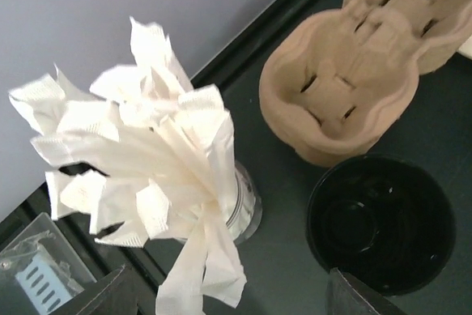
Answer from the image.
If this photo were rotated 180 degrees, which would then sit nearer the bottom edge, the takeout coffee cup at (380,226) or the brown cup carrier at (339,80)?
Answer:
the brown cup carrier
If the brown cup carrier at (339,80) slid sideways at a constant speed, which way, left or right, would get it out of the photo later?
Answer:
left
